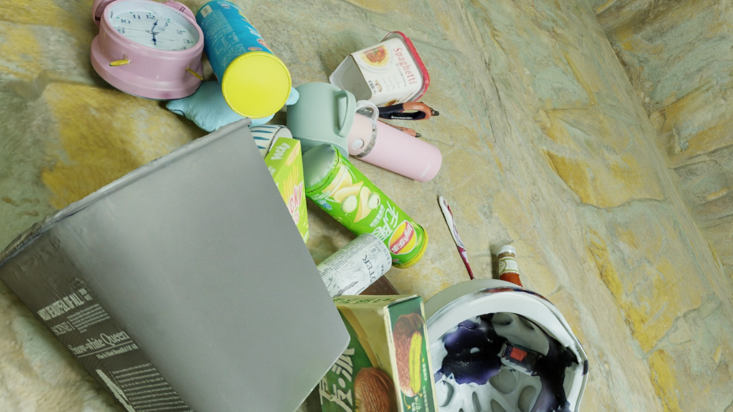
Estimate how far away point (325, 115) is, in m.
0.66
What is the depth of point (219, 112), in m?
0.62
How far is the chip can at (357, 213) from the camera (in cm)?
68.9
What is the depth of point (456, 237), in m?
0.89
